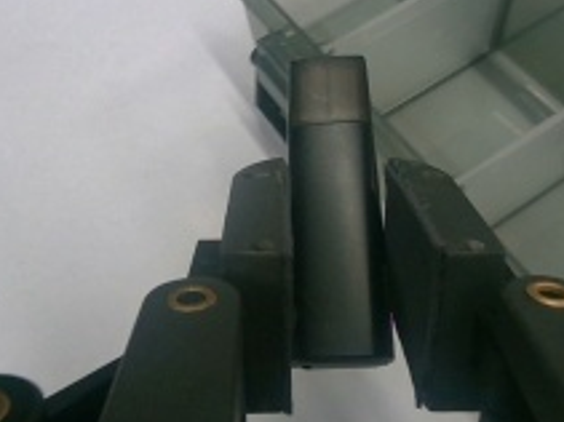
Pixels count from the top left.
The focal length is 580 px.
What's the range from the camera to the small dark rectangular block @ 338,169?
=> ~10.3 centimeters
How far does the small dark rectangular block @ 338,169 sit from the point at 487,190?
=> ~4.8 centimeters
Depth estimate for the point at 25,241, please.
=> ~17.7 centimeters
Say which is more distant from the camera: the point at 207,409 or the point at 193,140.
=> the point at 193,140
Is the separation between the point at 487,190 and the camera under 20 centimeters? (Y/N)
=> Y
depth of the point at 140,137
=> ~19.0 centimeters
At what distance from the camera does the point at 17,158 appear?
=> ~19.2 centimeters
